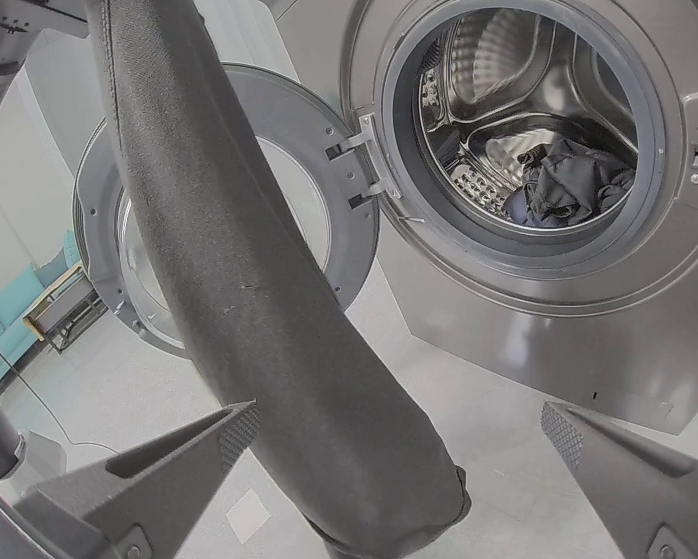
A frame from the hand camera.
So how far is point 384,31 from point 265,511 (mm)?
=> 830 millimeters
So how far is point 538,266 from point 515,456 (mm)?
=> 343 millimeters
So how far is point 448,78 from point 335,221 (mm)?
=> 411 millimeters
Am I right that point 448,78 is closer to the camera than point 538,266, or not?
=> No
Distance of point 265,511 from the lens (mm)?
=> 542 millimeters
